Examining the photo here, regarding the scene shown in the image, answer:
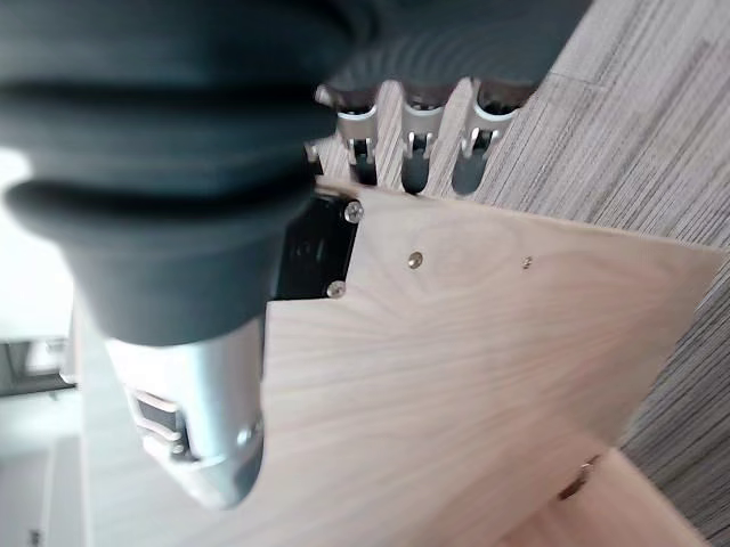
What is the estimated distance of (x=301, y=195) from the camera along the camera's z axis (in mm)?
69

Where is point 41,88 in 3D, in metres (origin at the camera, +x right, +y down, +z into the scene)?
(-0.039, -0.026, 0.046)

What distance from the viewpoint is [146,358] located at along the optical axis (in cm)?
7.4

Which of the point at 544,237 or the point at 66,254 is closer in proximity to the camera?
the point at 66,254

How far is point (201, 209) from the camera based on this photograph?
0.059 metres

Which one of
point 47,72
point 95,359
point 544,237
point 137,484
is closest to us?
point 47,72

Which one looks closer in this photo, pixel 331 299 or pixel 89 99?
pixel 89 99

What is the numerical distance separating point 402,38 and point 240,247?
4.9 centimetres

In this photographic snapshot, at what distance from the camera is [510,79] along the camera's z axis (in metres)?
0.086

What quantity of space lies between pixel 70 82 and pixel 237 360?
5.6cm

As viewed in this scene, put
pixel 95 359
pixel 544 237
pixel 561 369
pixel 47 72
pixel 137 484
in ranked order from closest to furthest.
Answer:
pixel 47 72 → pixel 95 359 → pixel 137 484 → pixel 544 237 → pixel 561 369

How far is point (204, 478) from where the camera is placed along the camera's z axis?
95 mm

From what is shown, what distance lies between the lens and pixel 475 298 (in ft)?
0.728

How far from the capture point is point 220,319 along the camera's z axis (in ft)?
0.239

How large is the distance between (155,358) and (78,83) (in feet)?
0.160

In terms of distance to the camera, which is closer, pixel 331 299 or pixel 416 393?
pixel 331 299

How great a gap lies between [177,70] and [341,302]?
12.6 cm

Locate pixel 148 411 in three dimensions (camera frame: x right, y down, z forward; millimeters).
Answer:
(-45, 27, 82)

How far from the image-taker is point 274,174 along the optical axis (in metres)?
0.065

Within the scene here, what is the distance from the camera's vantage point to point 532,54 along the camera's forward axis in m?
0.079

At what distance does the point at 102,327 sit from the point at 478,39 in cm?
9.4

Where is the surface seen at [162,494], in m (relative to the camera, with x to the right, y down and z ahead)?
(-0.090, 0.098, 0.175)

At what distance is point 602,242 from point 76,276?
0.301 metres
